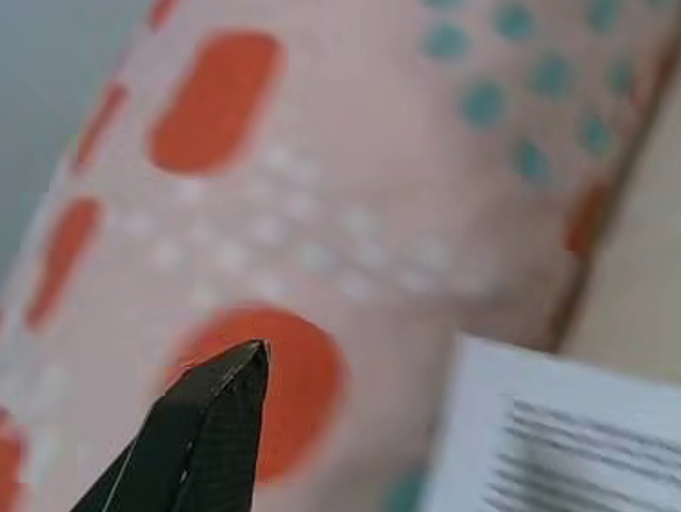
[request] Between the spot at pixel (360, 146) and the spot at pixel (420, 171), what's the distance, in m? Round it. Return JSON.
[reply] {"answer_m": 0.02}
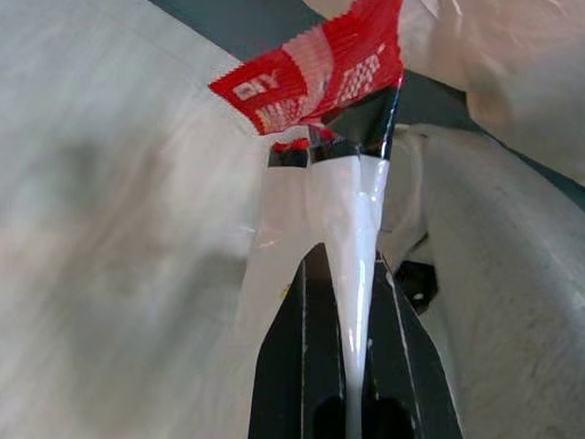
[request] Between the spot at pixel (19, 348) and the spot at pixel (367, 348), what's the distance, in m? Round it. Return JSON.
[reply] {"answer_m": 0.55}
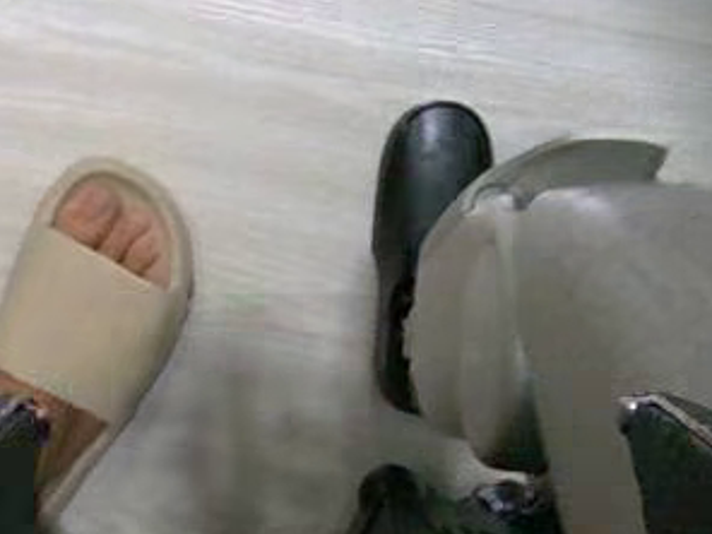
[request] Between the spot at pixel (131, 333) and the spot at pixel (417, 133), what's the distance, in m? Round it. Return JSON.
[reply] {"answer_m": 0.20}
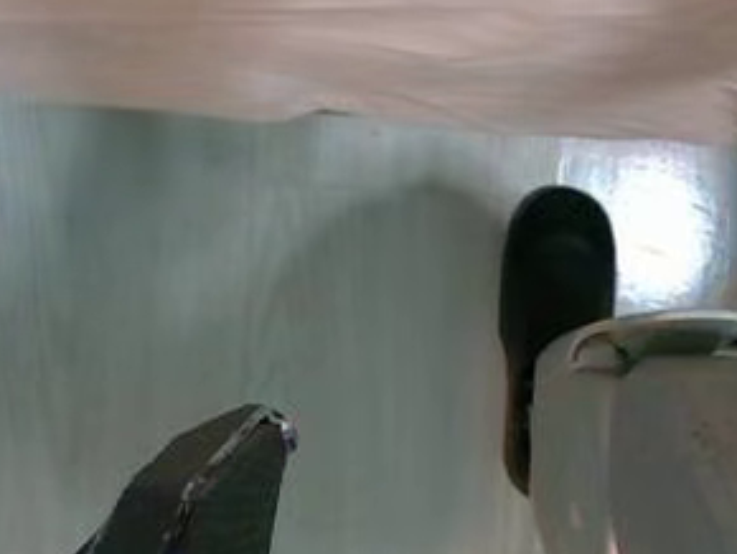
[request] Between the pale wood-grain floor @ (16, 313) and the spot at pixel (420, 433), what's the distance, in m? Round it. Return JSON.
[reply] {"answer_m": 0.26}
